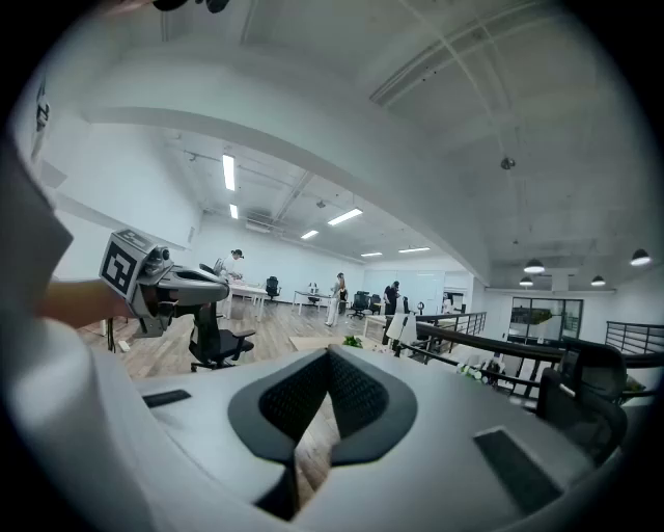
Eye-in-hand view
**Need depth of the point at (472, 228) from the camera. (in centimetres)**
293.7

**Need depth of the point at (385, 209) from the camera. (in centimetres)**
160.5

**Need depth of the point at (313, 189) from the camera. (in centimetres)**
368.2

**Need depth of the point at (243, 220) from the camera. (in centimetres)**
546.7

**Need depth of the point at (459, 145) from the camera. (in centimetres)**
159.5

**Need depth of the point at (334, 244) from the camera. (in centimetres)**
637.8

